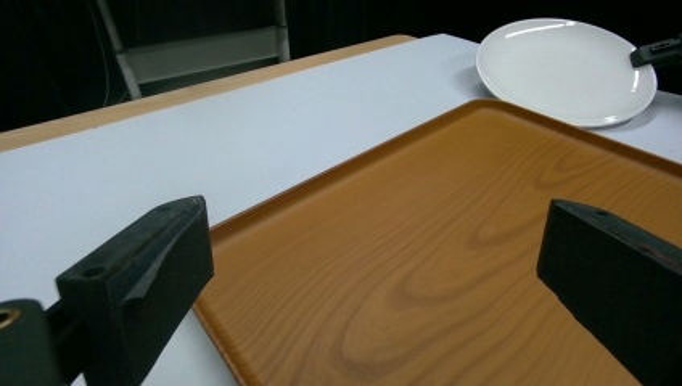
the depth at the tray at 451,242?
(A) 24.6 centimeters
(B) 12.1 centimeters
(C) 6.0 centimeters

(A) 24.6 centimeters

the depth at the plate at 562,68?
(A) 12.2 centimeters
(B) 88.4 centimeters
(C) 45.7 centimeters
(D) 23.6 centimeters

(C) 45.7 centimeters

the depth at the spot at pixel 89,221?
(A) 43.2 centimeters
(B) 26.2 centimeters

(B) 26.2 centimeters

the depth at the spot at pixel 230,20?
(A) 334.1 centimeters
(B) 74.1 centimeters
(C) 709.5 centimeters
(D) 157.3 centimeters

(D) 157.3 centimeters

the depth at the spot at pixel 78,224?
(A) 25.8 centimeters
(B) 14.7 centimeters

(A) 25.8 centimeters

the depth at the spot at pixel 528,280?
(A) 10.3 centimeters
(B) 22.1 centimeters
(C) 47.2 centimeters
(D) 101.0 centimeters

(B) 22.1 centimeters

